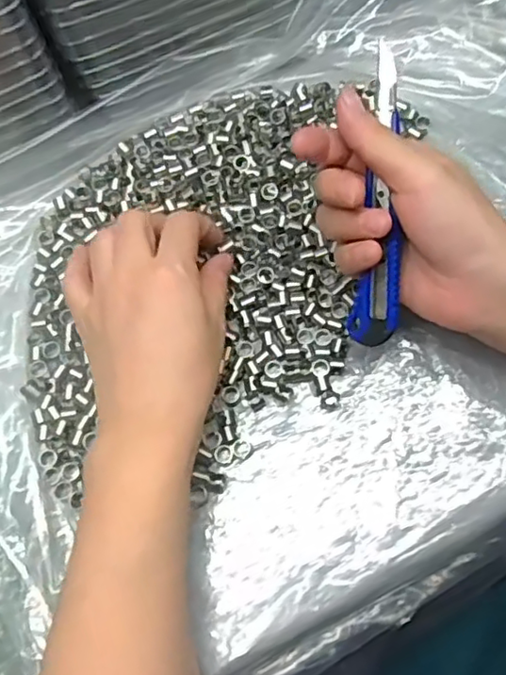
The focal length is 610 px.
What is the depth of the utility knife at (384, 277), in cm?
30.2
